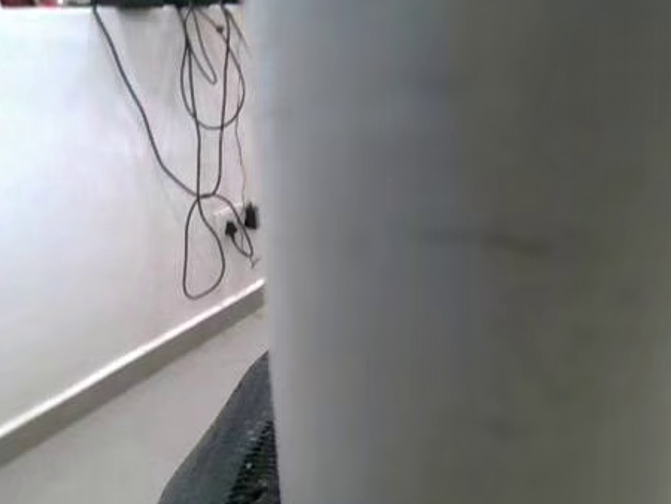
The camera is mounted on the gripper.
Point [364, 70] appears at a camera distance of 4.9 cm.
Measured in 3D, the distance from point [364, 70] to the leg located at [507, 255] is 1.9 cm.
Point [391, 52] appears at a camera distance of 4.7 cm.
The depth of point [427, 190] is 4.9 cm.
